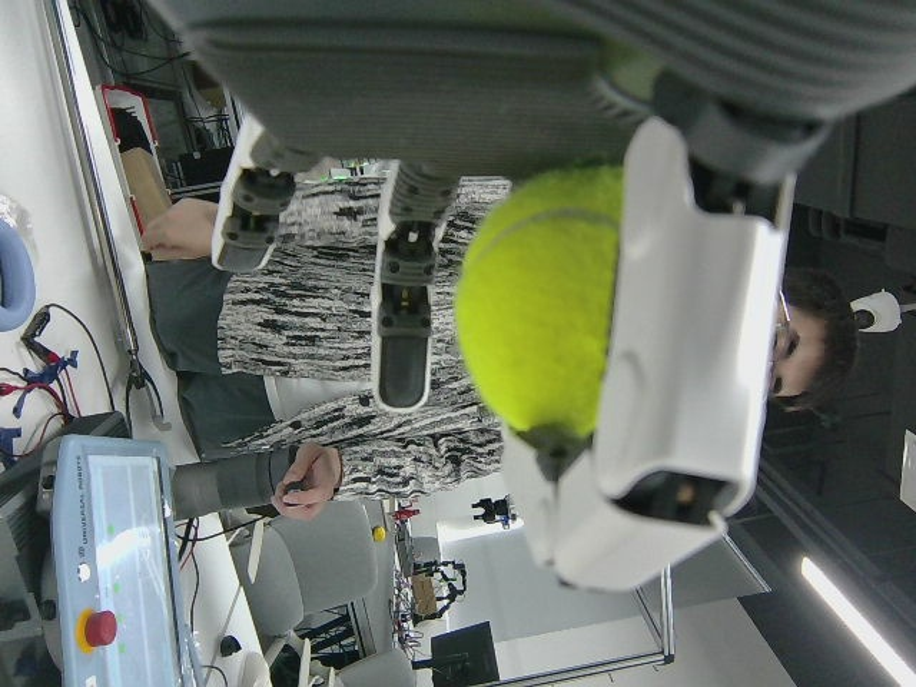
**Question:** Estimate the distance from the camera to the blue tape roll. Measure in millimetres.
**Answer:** Approximately 678 millimeters.

